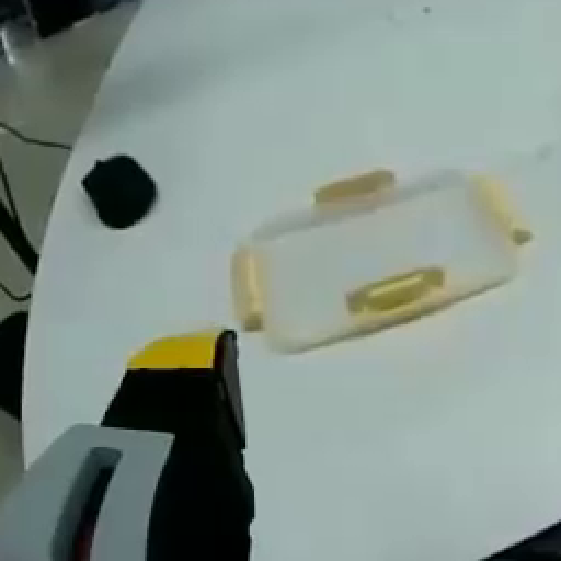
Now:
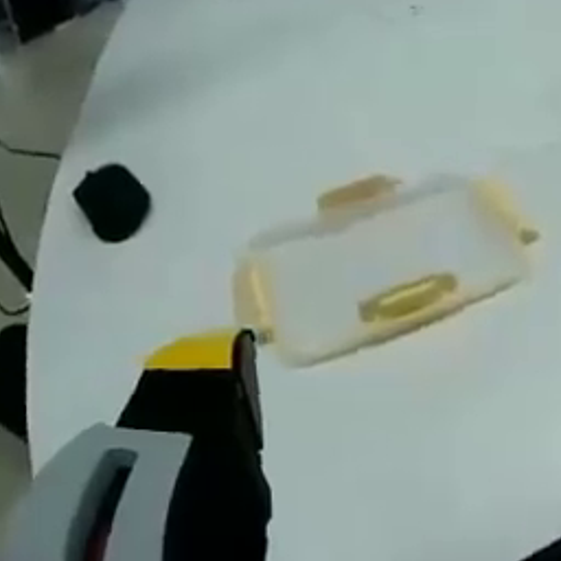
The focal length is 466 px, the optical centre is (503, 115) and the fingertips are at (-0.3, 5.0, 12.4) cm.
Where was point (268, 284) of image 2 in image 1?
[261, 271]
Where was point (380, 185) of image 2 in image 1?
[381, 180]
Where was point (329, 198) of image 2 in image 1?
[327, 192]
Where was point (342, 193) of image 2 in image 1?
[341, 188]
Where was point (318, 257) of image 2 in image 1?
[314, 247]
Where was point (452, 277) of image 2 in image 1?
[440, 272]
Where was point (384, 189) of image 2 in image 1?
[385, 184]
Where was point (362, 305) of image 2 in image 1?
[350, 296]
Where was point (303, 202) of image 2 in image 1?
[303, 196]
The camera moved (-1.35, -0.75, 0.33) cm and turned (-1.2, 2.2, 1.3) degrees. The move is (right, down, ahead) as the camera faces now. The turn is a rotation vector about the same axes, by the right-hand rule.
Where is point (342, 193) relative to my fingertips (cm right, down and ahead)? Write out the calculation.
In image 1: (341, 188)
Lens distortion: small
Without the rotation = (341, 188) rotated by (1.2, -2.2, -1.3) degrees = (323, 183)
Shift in x = 323 − 342 = -19 px
Pixels from centre = 323 − 503 = -180 px
Depth = (focal length × move right − pixels from centre × move ahead) ÷ shift = (466 × (-1.35) − (-180) × 0.33) ÷ (-19) = (-629.1 − (-59.4)) ÷ (-19) = -569.7 ÷ (-19) = 30.0 cm
Right of the camera ≈ -10.9 cm
Down from the camera ≈ 5.3 cm
Offset = (right, down, depth) − fingertips = (-10.9, 5.3, 30.0) − (-0.3, 5.0, 12.4) = (-10.6, 0.3, 17.6) cm
Is that point where the fingertips would close? no
